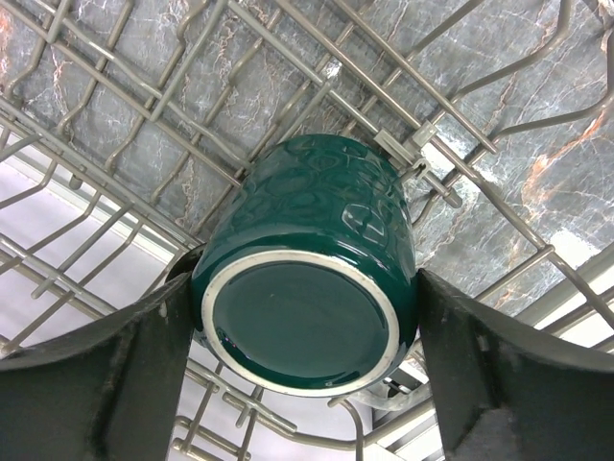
lateral gap to the dark green mug:
left: 1 millimetre
